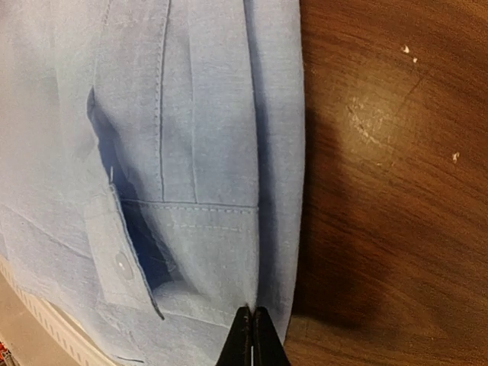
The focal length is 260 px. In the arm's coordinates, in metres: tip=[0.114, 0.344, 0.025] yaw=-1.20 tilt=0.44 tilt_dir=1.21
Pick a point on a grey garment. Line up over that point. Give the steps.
Grey garment: at (149, 205)
Going straight down, the gripper lands at: (262, 302)
Gap right in the image ≈ -0.045 m
Gap up in the image ≈ 0.043 m
Image right, in the arm's axes = (cos(yaw), sin(yaw)) = (cos(-1.20), sin(-1.20)) = (0.362, -0.932)
Image up, in the arm's axes = (-sin(yaw), cos(yaw)) = (0.932, 0.362)
Move = gap right × image right + gap up × image up = -0.045 × (0.362, -0.932) + 0.043 × (0.932, 0.362) = (0.024, 0.058) m
New position = tip + move = (0.114, 0.344) + (0.024, 0.058) = (0.138, 0.402) m
Length of the move = √(0.024² + 0.058²) = 0.063 m
Lined up before the move (within 0.02 m)? 0.063 ≥ 0.02, so no
